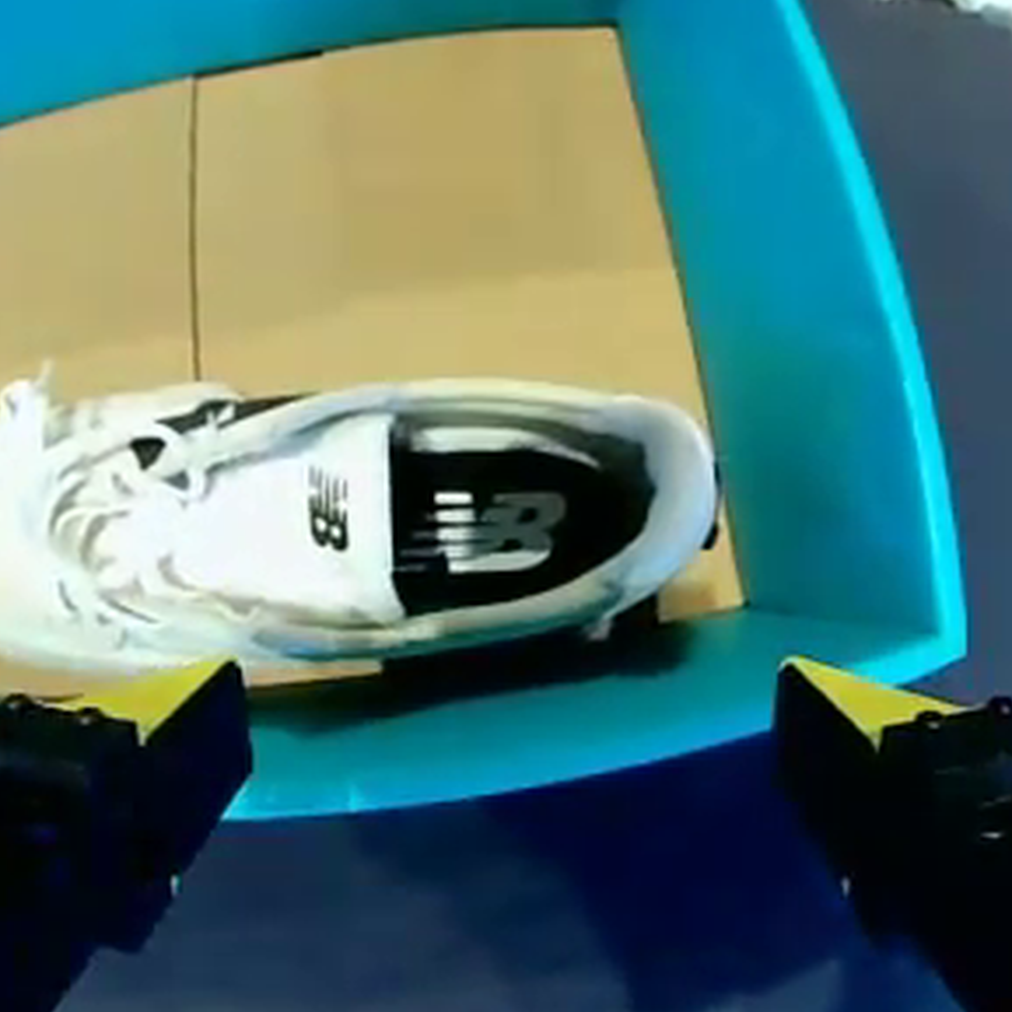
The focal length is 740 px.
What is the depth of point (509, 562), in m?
0.237
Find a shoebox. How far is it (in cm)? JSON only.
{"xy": [428, 222], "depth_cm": 30.9}
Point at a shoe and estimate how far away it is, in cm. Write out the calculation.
Location: (187, 523)
Edges: (315, 397), (315, 660)
Apparent size = 660 - 397 = 263 px
Actual size ~ 6.8 cm
Distance from the camera = focal length * actual size / apparent size = 740 * 6.8 / 263 = 19.1 cm
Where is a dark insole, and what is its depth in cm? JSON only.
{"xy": [488, 523], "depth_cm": 24.3}
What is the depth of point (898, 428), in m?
0.173
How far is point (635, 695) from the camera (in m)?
0.182
